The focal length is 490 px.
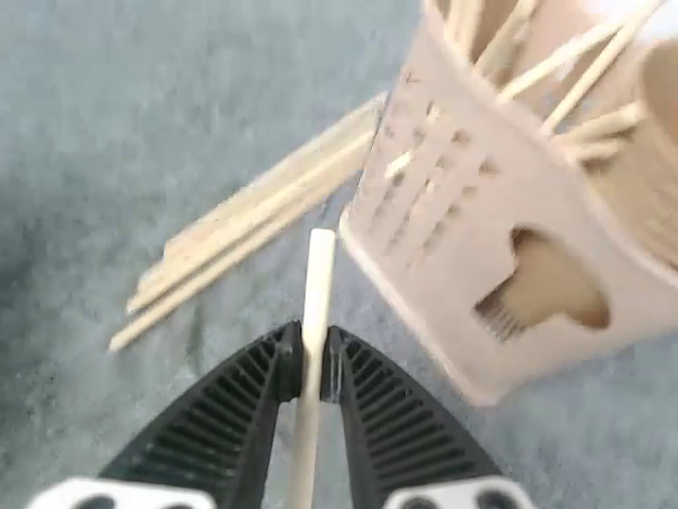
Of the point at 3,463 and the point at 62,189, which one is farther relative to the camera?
the point at 62,189

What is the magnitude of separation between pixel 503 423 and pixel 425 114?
179mm

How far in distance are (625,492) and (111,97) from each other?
0.388m

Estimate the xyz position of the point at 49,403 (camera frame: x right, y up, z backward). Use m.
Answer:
(-0.137, -0.070, -0.235)

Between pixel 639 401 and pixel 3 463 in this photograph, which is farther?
pixel 639 401

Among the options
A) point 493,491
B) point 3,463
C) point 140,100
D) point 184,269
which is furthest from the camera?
point 140,100

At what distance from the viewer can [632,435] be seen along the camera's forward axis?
0.286m

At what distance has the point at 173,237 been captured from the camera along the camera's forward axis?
284 millimetres

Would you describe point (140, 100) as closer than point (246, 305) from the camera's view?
No

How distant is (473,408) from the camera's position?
27.5cm

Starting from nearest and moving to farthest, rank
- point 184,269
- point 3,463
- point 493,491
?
1. point 493,491
2. point 3,463
3. point 184,269

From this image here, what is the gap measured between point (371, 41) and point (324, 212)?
0.170m

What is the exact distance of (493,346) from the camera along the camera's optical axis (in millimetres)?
247

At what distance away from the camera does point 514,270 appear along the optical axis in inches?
8.21

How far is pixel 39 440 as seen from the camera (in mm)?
227

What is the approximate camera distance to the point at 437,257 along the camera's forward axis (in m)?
0.246

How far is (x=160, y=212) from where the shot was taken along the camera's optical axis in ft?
0.951

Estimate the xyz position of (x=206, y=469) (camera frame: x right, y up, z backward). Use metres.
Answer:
(-0.022, -0.036, -0.082)

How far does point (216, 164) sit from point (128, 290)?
0.096 meters

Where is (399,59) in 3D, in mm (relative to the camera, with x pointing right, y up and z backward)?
(49, 156, -392)

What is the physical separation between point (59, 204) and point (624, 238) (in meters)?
0.279

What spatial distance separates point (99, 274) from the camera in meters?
0.267
